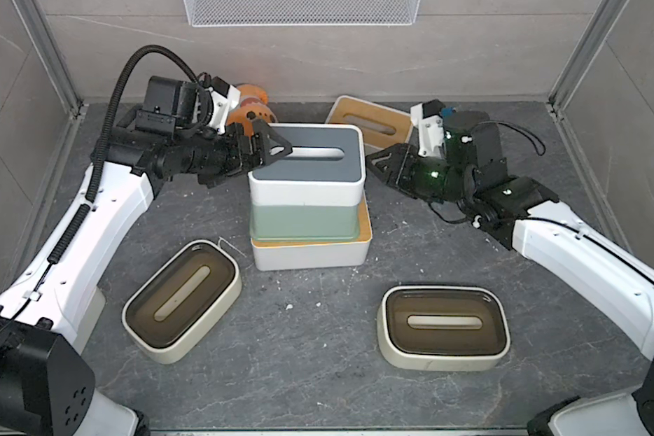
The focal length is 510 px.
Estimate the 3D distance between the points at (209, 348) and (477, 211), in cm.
51.6
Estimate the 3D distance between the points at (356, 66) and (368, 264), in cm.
46.9
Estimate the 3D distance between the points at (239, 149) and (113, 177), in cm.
18.9
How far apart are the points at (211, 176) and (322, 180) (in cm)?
18.2
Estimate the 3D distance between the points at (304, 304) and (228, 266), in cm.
15.5
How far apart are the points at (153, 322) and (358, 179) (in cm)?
40.6
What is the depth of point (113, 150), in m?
0.558
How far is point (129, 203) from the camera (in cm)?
51.8
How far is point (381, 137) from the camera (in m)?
1.116
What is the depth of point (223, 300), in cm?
84.4
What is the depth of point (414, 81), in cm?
125.1
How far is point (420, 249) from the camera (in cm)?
98.3
